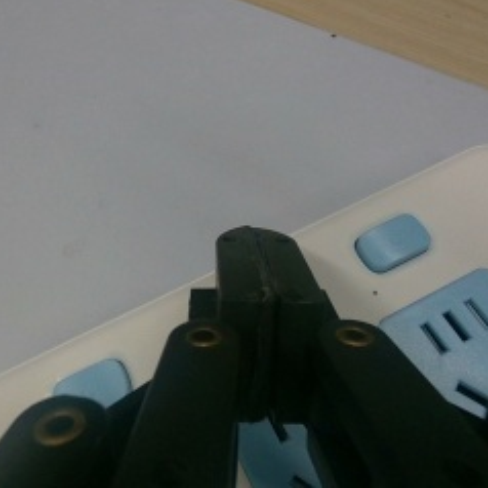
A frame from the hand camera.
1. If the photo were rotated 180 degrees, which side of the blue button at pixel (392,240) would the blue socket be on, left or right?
left
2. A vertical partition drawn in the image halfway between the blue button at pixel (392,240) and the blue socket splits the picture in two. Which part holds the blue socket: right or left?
right
